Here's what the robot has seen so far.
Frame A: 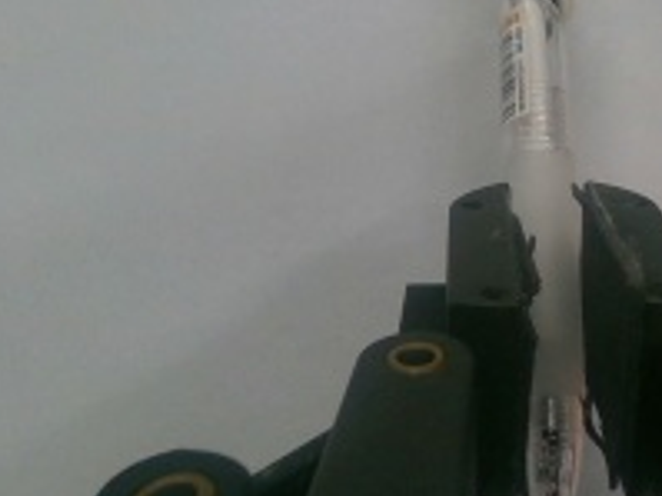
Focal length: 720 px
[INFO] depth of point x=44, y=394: 12.5 centimetres
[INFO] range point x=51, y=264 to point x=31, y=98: 4.1 centimetres
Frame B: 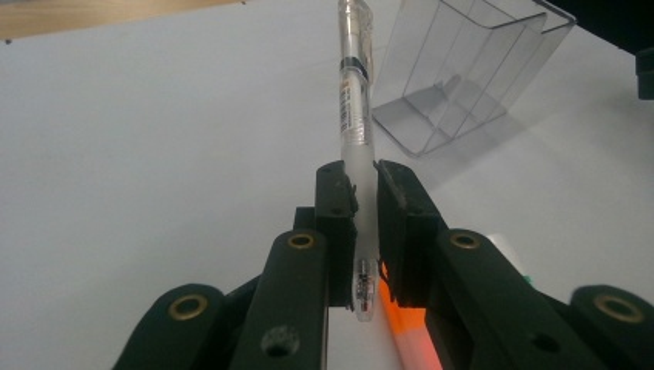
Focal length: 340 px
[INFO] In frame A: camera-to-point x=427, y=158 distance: 14.2 centimetres
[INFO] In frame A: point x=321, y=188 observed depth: 14.0 centimetres
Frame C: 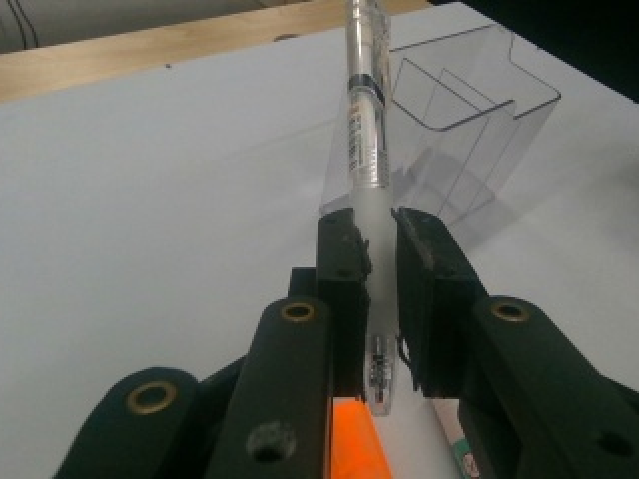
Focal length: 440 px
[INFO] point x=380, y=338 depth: 9.1 centimetres
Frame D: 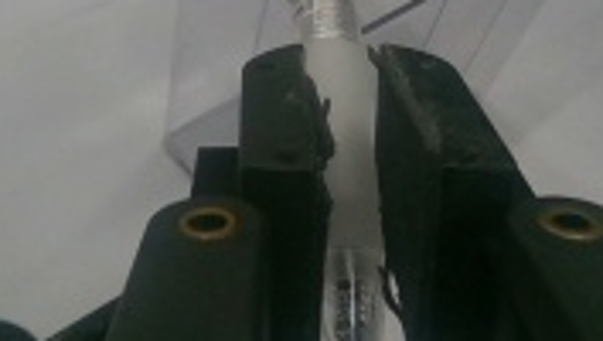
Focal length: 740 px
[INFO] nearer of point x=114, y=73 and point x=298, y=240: point x=298, y=240
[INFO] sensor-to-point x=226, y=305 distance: 6.4 centimetres
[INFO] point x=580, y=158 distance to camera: 30.4 centimetres
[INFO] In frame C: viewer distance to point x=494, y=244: 28.5 centimetres
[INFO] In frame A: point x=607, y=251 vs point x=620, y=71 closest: point x=607, y=251
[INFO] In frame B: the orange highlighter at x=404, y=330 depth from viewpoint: 15.7 centimetres
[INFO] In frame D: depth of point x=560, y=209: 7.7 centimetres
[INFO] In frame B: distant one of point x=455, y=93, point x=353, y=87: point x=455, y=93
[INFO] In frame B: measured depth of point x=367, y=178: 10.1 centimetres
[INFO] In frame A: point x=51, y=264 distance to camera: 13.7 centimetres
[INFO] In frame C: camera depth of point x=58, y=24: 150.6 centimetres
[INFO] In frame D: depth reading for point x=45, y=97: 26.6 centimetres
